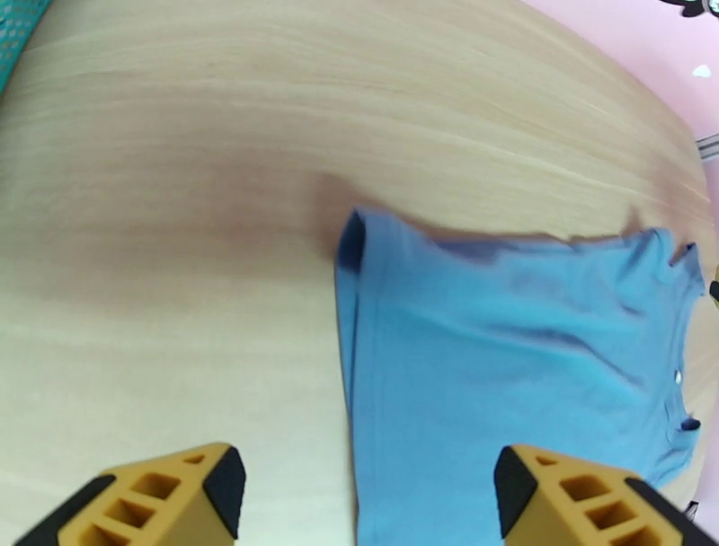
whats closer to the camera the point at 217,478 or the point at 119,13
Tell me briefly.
Should be the point at 217,478.

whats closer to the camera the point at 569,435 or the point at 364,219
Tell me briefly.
Should be the point at 364,219.

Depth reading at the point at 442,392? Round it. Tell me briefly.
I'd estimate 21 cm.

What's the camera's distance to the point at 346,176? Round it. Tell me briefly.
20 cm, roughly.

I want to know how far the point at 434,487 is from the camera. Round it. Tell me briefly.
The camera is 20 cm from the point at 434,487.

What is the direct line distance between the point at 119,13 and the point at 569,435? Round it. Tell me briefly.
I'd say 46 cm.

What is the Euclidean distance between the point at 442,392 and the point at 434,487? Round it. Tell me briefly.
About 6 cm apart.

